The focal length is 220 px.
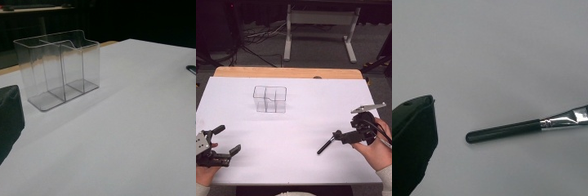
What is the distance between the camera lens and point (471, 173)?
0.725 feet

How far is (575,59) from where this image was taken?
228mm

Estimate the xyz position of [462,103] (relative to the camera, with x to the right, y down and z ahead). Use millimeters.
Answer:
(-29, 5, 247)

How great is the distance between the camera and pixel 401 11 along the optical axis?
1.025 feet

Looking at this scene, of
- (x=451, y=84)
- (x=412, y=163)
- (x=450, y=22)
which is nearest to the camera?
(x=412, y=163)

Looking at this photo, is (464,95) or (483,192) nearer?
(483,192)

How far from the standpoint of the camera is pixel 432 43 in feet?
0.926

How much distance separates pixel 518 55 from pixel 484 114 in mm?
76

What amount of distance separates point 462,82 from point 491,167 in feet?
0.319

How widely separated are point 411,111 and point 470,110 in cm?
16.3

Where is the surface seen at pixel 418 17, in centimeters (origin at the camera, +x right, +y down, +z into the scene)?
(-9.3, -10.7, 30.2)

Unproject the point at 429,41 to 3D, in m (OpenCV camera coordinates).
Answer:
(-0.074, -0.070, 0.285)

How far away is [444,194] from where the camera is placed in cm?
22.2

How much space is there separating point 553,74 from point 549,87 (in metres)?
0.016

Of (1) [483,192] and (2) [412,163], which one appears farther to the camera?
(1) [483,192]

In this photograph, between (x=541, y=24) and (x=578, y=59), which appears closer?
(x=578, y=59)

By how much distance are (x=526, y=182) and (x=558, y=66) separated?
0.120 m

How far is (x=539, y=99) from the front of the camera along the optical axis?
8.87 inches

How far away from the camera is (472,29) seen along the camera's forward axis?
0.898 feet

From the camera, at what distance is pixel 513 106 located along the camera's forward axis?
23.0 centimetres

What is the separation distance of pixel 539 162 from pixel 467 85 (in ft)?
0.367

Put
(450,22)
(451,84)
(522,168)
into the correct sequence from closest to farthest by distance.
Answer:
(522,168), (451,84), (450,22)

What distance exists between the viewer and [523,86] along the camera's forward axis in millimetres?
234
